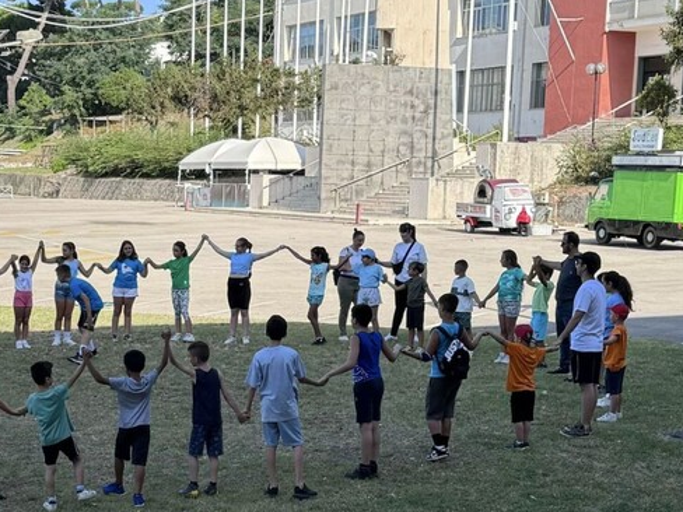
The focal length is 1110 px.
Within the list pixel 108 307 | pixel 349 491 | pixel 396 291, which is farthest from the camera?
pixel 108 307

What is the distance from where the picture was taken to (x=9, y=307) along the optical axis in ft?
73.2

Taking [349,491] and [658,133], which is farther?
[658,133]

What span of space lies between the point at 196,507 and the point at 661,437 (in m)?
4.90

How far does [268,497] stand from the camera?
9463mm

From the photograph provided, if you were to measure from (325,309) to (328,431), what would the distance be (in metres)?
9.91

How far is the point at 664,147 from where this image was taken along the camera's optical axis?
42.0 meters

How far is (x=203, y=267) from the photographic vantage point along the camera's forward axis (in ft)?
93.4

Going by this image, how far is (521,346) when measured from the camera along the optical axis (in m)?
10.3

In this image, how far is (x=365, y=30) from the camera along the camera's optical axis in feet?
230

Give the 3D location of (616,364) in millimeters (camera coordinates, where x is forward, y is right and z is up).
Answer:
(11699, 2855, -1125)

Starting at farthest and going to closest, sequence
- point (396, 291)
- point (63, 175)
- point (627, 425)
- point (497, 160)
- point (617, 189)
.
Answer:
point (63, 175) → point (497, 160) → point (617, 189) → point (396, 291) → point (627, 425)

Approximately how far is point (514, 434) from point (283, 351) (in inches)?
132

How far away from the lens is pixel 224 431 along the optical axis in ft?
39.5

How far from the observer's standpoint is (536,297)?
48.4 feet

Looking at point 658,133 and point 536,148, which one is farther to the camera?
point 536,148

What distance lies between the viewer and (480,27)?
62.0 metres

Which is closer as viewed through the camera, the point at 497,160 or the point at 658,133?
the point at 658,133

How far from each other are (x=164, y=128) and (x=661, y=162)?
43870 mm

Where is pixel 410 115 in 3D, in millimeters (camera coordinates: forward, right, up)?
(49382, 3071, 6243)

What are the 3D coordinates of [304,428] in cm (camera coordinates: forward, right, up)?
(1198, -40, -185)

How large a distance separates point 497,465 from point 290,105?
5654 cm

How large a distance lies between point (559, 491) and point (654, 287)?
16116mm
